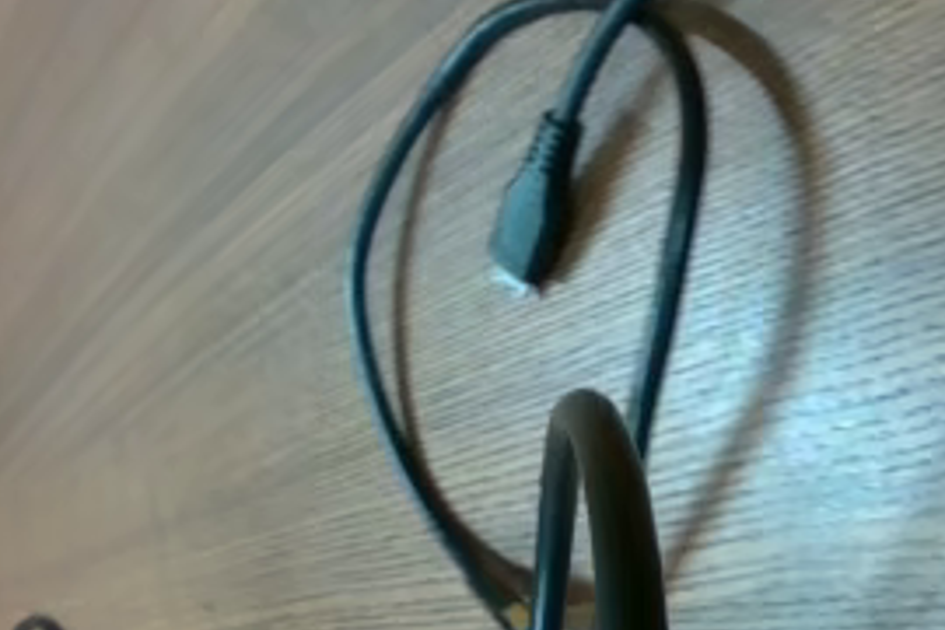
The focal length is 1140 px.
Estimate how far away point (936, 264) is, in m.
0.19
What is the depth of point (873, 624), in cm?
20.3
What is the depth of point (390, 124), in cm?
31.4
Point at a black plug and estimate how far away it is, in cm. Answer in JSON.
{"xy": [537, 197], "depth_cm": 25.2}
